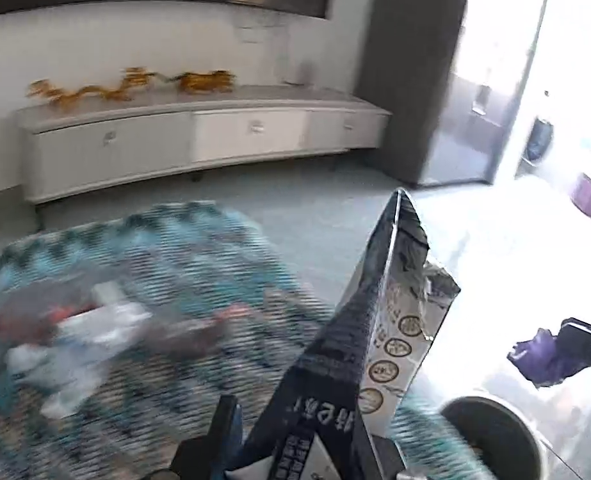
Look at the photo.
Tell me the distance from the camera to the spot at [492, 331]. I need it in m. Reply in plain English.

Close to 1.20 m.

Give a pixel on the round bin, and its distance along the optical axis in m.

[493, 448], 0.58 m

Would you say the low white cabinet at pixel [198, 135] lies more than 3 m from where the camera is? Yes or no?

no

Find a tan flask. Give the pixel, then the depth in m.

This photo doesn't show any tan flask.

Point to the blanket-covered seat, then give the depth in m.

I don't see a blanket-covered seat.

